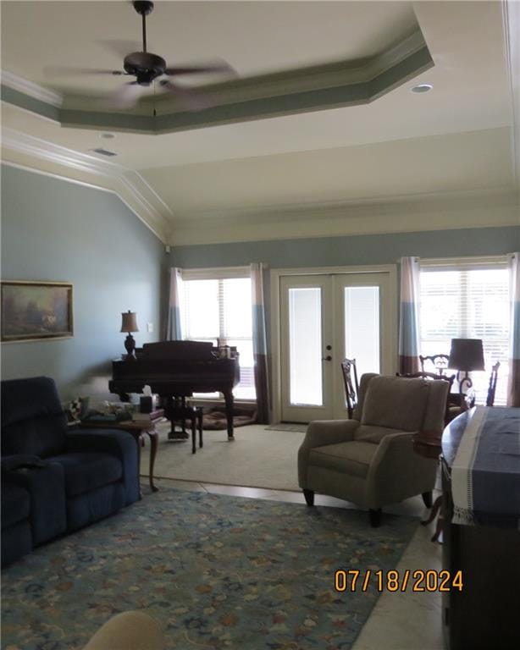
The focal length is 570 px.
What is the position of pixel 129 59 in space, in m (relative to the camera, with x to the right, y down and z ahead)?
(-0.72, -1.46, 3.12)

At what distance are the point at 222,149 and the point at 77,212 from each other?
182 cm

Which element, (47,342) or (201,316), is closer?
(47,342)

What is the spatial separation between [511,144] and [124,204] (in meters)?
4.38

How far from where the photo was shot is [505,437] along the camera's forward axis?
7.32 ft

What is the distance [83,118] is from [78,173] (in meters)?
1.33

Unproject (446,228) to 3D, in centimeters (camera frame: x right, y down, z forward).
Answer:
(221, -114, 673)

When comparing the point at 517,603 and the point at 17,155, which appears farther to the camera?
the point at 17,155

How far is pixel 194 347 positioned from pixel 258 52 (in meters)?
3.48

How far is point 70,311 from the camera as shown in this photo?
5.98 m

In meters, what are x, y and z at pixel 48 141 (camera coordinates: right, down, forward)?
(-1.99, -1.72, 5.34)

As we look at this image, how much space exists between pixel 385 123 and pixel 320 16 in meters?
1.42

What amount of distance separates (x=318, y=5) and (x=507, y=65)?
4.06 feet

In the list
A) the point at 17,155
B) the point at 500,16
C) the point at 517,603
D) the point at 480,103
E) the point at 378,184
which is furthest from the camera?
the point at 378,184

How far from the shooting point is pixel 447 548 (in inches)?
87.6

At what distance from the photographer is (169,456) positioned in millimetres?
5898

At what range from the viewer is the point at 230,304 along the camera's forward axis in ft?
25.9

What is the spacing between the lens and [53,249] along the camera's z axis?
577cm

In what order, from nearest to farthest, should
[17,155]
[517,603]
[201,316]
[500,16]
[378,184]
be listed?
[517,603] → [500,16] → [17,155] → [378,184] → [201,316]

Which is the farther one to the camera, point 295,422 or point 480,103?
point 295,422

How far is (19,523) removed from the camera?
345 cm

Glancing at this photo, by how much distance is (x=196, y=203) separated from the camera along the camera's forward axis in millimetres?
7527

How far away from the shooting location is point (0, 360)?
16.5ft
